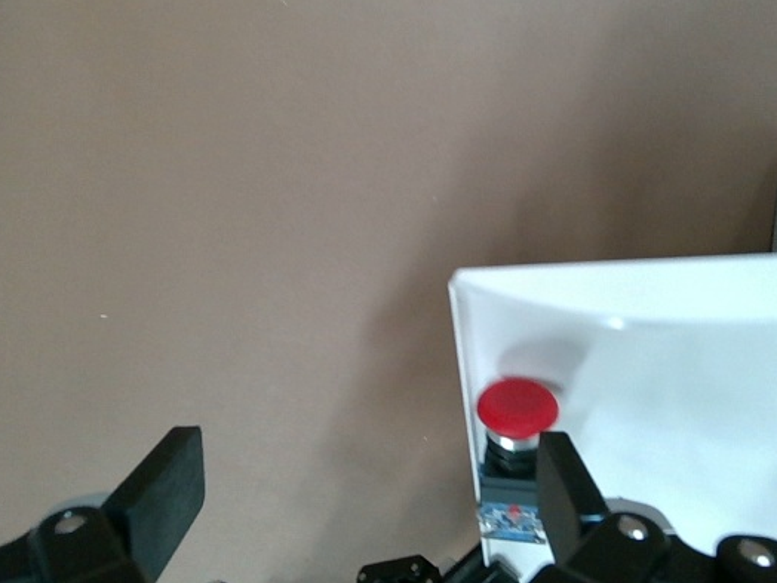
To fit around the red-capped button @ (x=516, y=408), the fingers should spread 3.5 centimeters.
